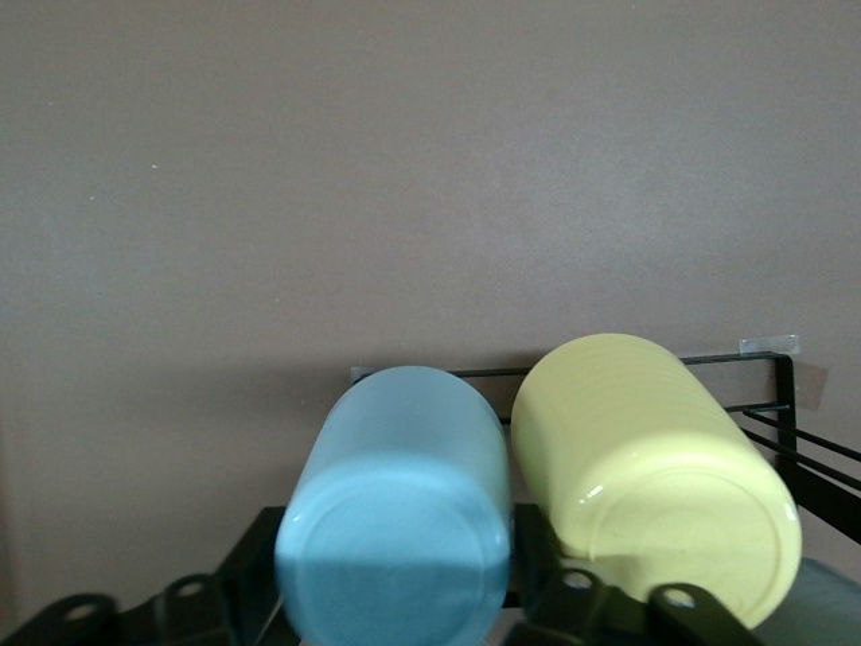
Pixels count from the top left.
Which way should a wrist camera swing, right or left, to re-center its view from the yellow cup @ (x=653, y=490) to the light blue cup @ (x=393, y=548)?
Left
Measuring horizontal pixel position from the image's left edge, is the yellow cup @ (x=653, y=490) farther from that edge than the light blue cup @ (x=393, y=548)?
Yes
